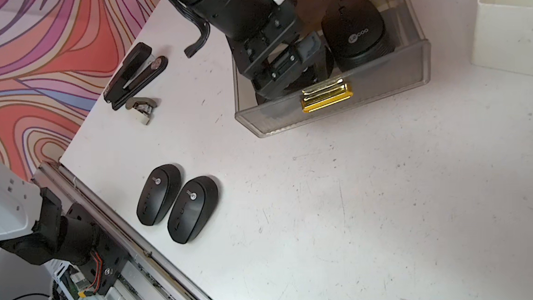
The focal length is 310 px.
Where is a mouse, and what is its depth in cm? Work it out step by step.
Location: (199, 194)
Edges: (176, 200), (208, 218)
Span in the image = sqrt((208 - 176)^2 + (218 - 200)^2) = 37 px
Real span ≈ 5.6 cm
Depth = focal length * real span / span in the image = 310 * 5.6 / 37 = 46.9 cm
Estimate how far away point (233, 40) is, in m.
0.292
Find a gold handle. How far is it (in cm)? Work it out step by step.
Location: (320, 95)
Edges: (301, 103), (350, 86)
Span in the image = sqrt((350 - 301)^2 + (103 - 86)^2) = 52 px
Real span ≈ 5.3 cm
Depth = focal length * real span / span in the image = 310 * 5.3 / 52 = 31.6 cm
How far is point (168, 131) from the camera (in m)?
0.574
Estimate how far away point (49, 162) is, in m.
0.717
